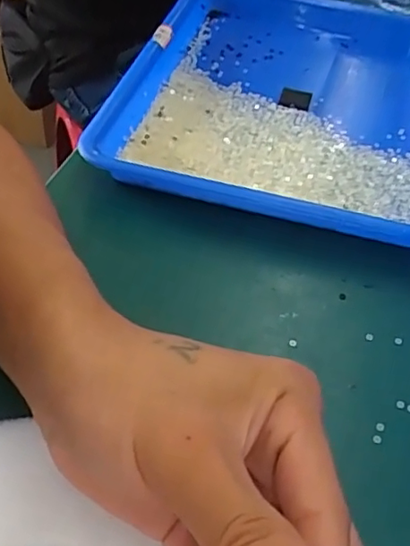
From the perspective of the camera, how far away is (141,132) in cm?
42.7

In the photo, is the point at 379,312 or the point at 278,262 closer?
the point at 379,312

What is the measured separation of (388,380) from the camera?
298mm

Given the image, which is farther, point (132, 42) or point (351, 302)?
point (132, 42)

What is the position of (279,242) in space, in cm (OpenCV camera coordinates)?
(4.8, -2.0, 37.1)

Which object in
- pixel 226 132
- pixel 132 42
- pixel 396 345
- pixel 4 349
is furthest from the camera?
pixel 132 42

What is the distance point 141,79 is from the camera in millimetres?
464

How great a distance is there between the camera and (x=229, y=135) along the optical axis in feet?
1.421

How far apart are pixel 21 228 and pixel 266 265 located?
0.547 feet

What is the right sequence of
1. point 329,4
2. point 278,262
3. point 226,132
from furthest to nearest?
point 329,4
point 226,132
point 278,262

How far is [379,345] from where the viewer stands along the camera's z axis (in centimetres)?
31.5

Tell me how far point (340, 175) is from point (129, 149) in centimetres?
15.1

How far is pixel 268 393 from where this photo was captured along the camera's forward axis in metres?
0.174

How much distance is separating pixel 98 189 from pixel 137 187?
0.026 m

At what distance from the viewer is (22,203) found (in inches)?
10.66

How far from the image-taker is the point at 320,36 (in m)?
0.559

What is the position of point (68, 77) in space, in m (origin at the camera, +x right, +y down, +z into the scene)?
(-0.195, -0.279, 0.833)

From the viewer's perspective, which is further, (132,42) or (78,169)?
(132,42)

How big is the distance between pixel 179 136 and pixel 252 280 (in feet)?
0.416

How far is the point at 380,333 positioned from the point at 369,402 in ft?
0.152

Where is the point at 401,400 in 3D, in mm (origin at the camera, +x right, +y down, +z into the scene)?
(99, 65, 289)

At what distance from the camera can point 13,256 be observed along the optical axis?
0.235 meters

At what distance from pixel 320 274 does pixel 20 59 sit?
738 millimetres
